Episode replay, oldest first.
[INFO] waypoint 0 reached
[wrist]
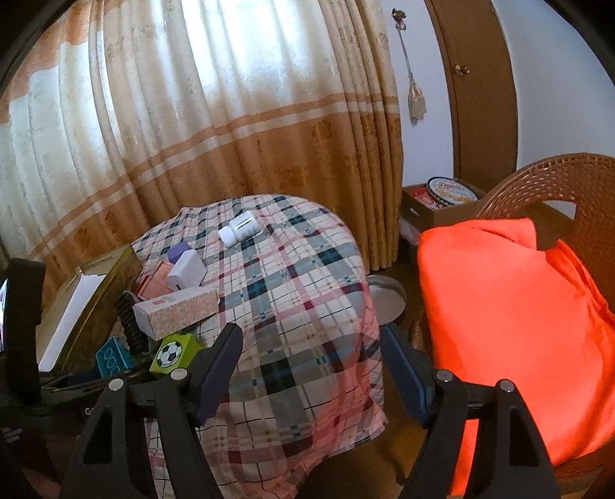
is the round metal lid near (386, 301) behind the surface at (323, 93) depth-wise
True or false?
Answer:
True
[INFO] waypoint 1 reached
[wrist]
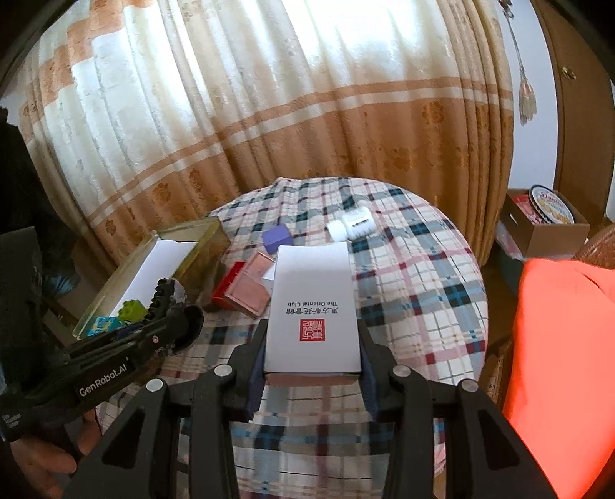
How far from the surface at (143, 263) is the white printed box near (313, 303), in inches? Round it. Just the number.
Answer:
17
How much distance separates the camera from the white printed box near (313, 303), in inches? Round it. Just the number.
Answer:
4
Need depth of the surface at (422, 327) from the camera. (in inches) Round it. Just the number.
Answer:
7
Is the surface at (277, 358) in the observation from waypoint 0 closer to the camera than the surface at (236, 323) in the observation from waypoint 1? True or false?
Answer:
True
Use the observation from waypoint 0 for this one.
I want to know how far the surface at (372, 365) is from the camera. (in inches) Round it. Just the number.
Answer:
7
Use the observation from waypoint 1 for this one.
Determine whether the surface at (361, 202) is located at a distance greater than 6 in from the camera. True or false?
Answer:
True
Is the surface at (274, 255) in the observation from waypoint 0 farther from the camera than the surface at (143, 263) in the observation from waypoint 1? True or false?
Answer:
False
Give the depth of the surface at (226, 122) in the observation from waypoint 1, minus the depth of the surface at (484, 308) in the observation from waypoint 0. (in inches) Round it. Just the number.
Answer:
11
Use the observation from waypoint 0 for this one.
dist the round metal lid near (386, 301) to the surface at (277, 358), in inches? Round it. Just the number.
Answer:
32
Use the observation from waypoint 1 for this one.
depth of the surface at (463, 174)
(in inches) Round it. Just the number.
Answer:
23
